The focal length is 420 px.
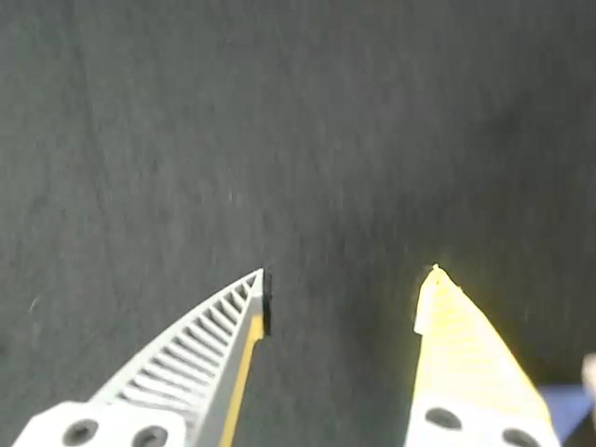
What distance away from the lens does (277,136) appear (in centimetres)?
16.4

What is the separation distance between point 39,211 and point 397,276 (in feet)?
0.504

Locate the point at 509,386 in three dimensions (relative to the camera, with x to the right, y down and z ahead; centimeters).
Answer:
(4.2, 3.2, 8.1)

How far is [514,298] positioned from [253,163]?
0.334ft

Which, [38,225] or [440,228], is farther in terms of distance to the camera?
[38,225]

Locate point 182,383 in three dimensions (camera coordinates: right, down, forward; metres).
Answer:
(-0.021, 0.033, 0.084)

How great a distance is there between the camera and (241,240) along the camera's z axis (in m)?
0.160

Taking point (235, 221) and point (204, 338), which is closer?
point (204, 338)

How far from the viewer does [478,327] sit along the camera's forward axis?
9.8cm

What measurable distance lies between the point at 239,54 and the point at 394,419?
147 mm

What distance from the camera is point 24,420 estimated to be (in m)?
0.170

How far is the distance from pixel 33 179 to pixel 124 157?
0.046 metres

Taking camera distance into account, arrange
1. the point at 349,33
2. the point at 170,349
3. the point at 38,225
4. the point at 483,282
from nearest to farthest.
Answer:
the point at 170,349
the point at 483,282
the point at 349,33
the point at 38,225

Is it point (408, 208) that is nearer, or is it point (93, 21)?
point (408, 208)

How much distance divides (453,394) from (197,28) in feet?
0.549

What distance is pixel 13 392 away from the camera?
173mm

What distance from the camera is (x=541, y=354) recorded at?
0.429 ft

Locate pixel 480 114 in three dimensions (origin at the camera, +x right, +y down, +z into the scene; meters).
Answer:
(0.066, -0.036, 0.146)

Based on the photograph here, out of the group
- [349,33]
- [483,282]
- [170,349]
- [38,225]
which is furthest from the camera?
[38,225]

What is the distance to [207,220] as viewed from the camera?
166mm

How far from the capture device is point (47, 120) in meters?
0.195

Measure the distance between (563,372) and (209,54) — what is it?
0.561ft

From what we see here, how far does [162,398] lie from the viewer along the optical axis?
80 mm
